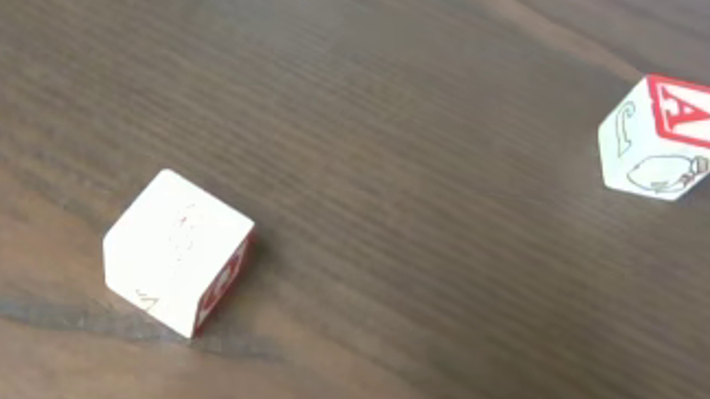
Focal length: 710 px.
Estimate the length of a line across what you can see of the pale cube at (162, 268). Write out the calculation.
Actual size ≈ 3.9 cm
Edge pixels: (137, 308), (210, 196)
Size in pixels = √((210 - 137)² + (308 - 196)²) = 134 px
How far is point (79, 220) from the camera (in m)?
0.219
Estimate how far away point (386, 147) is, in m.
0.252
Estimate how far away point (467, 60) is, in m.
0.278
